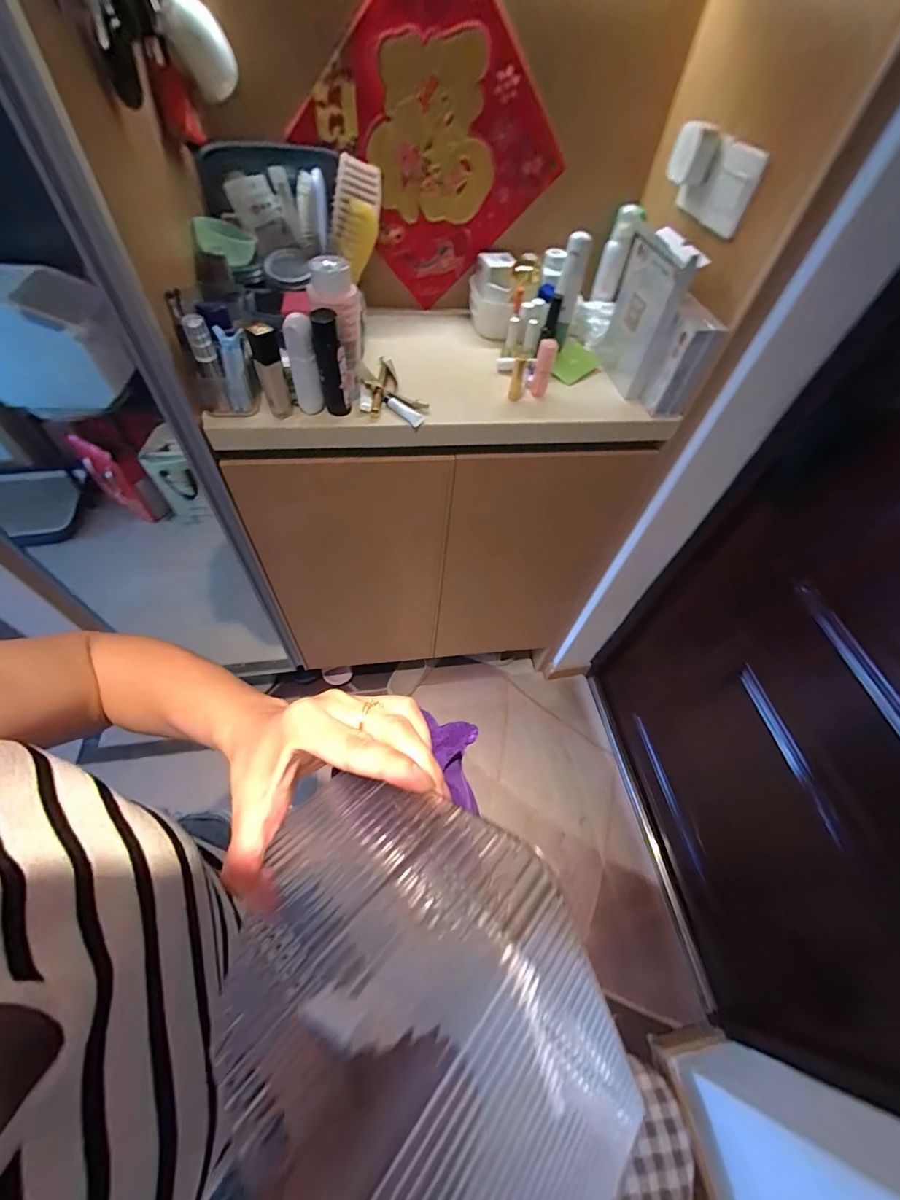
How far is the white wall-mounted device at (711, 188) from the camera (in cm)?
61.4
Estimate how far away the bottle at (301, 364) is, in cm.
61.8
